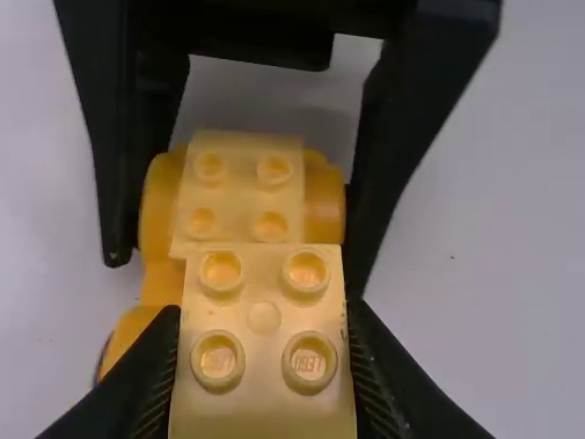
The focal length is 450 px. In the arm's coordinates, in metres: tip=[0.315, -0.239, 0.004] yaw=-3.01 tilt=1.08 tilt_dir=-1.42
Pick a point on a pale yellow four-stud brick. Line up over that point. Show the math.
Pale yellow four-stud brick: at (263, 326)
Going straight down, the gripper lands at: (263, 329)
Error right in the picture: about 0.001 m
Error up in the picture: about -0.002 m
Picture right, in the arm's axes = (cos(yaw), sin(yaw)) = (cos(-3.01), sin(-3.01)) = (-0.991, -0.131)
Picture up, in the arm's axes = (-sin(yaw), cos(yaw)) = (0.131, -0.991)
Move = error right * picture right + error up * picture up = 0.001 * (-0.991, -0.131) + (-0.002) * (0.131, -0.991) = (-0.001, 0.002) m
Target = tip + move = (0.315, -0.239) + (-0.001, 0.002) = (0.314, -0.237) m
Distance to move = sqrt((-0.001)^2 + 0.002^2) = 0.002 m
Lined up before the move (within 0.02 m)? 0.002 < 0.02, so yes
